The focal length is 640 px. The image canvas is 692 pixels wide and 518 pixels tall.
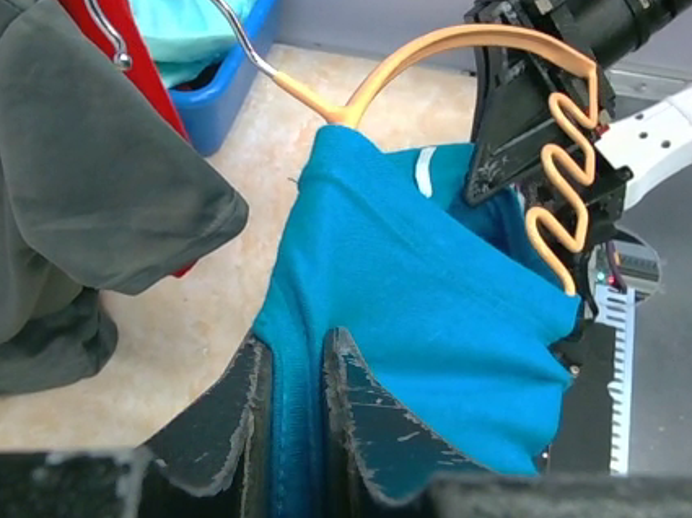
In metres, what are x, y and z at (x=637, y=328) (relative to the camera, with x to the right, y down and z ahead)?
(0.285, 0.068, 0.643)

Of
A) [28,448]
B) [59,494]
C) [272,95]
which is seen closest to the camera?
[59,494]

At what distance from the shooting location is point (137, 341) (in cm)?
63.1

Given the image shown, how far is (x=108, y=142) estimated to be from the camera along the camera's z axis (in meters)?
0.32

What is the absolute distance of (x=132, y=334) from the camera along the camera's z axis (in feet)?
2.08

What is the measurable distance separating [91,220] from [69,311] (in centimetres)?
28.8

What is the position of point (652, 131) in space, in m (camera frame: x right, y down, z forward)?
(0.257, -0.108, 0.554)

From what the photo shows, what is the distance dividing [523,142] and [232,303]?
0.36 meters

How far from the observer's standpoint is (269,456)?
10.8 centimetres

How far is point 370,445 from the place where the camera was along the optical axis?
0.272ft

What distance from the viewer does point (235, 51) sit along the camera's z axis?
2.206 ft

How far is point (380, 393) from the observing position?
10.4cm

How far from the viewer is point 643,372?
61.8 centimetres

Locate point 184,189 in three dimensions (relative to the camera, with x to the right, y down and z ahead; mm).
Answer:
(-91, -39, 351)

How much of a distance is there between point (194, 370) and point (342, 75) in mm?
438

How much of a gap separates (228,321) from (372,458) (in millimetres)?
582

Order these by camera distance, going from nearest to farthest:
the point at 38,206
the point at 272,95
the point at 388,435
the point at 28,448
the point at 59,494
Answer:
the point at 59,494
the point at 388,435
the point at 38,206
the point at 28,448
the point at 272,95

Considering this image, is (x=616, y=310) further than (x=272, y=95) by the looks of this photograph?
No

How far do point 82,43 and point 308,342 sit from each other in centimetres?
22.3

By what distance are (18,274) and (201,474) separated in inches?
15.69

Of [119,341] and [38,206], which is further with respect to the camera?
[119,341]

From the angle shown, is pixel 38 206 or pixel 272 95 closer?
pixel 38 206

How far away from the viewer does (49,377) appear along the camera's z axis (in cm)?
59.4
